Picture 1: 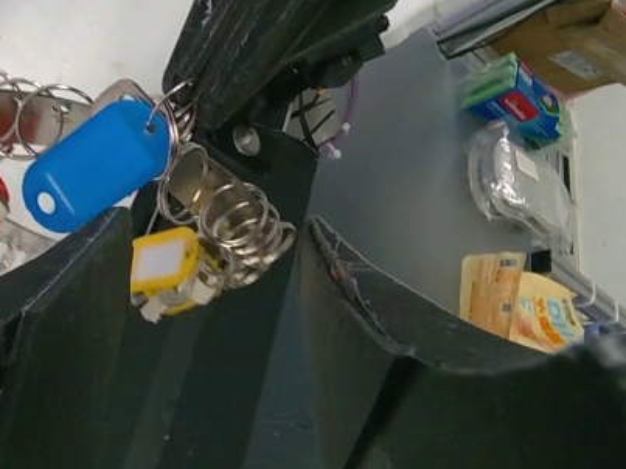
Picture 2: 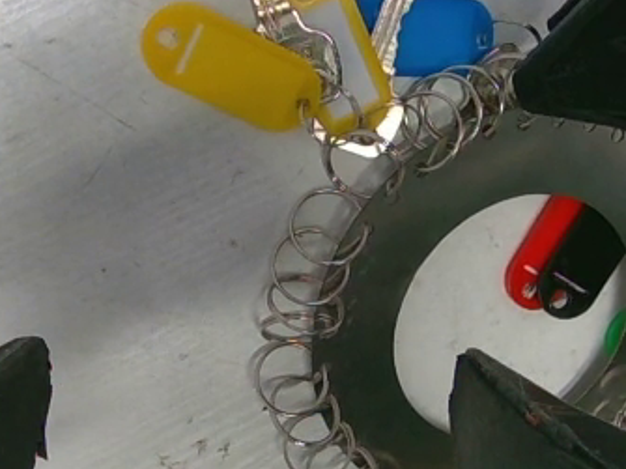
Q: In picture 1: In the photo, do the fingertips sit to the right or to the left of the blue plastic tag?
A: Right
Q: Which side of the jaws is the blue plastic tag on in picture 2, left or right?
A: Right
